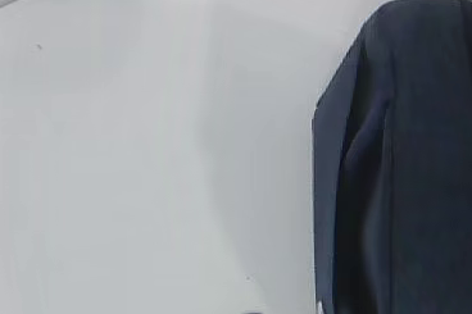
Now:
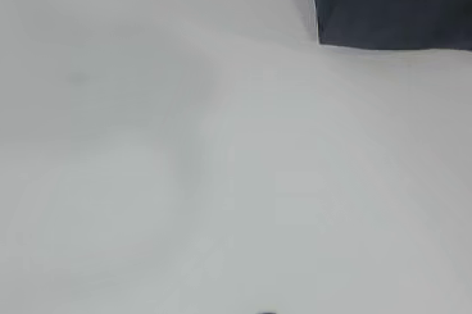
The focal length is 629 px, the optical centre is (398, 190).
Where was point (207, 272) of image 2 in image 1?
out of view
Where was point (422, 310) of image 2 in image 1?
out of view
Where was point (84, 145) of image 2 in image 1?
out of view
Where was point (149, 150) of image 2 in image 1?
out of view
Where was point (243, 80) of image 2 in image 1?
out of view
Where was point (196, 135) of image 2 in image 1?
out of view
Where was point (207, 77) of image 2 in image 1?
out of view
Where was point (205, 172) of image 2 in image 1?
out of view
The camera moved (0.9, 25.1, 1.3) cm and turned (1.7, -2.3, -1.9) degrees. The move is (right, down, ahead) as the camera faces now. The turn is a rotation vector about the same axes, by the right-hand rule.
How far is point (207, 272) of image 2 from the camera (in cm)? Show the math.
Same point in image 1: out of view, so can't triangulate
Depth ≈ 35.1 cm
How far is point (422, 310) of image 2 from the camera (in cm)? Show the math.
Same point in image 1: out of view, so can't triangulate
Depth ≈ 35.8 cm
